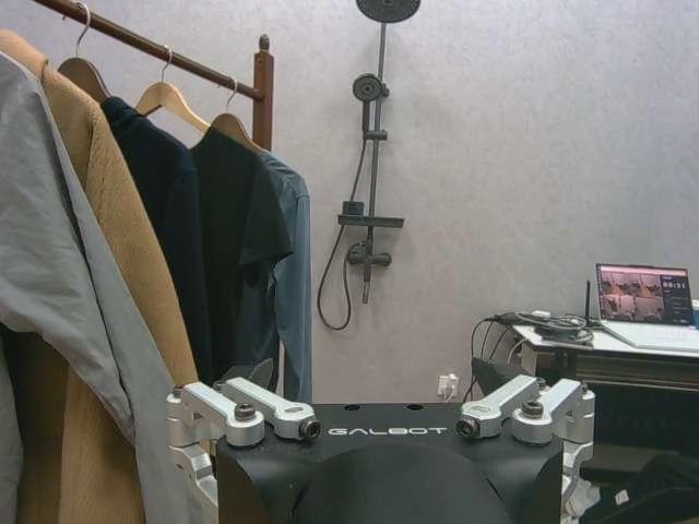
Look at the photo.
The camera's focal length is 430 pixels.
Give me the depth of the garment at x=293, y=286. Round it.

Roughly 90 cm from the viewpoint.

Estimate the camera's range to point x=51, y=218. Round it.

Looks like 41 cm.

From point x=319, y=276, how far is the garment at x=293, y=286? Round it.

Approximately 106 cm.

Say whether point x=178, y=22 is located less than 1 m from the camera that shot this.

No.

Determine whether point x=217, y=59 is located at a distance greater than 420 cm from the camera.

No.

